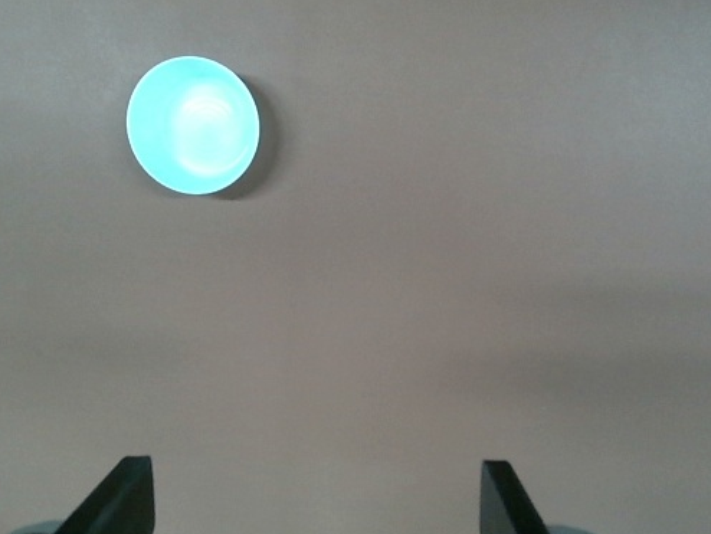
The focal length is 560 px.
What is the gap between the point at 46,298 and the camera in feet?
1.891

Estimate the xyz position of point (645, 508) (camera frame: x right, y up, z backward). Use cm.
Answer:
(31.2, -26.0, -59.0)

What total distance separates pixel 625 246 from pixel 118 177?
0.500 m

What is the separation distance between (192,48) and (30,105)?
16.9 centimetres

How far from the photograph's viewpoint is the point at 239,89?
501 mm

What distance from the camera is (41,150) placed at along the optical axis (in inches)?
21.49

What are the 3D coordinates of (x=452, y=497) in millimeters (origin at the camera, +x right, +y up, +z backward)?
(105, -250, -600)

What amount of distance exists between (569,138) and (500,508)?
0.463 m

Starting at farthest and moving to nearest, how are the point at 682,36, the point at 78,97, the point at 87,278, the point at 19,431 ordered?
1. the point at 19,431
2. the point at 87,278
3. the point at 78,97
4. the point at 682,36

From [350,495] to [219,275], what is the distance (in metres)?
0.278

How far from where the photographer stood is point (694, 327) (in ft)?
1.804

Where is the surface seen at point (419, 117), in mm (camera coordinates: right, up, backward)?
(60, 141, -523)

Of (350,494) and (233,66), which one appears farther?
(350,494)

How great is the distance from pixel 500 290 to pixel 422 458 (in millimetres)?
199

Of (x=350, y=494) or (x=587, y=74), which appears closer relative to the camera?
(x=587, y=74)

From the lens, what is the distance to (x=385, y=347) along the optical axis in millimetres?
570

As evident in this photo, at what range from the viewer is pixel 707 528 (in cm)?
59.0

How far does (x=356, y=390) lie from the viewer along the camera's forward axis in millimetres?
581

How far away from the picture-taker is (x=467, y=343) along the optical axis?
0.564 metres

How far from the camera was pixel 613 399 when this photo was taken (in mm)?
568

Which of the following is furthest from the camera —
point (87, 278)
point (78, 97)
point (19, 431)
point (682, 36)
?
point (19, 431)

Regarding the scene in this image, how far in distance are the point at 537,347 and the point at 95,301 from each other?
455 millimetres

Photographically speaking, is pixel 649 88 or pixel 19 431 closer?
pixel 649 88
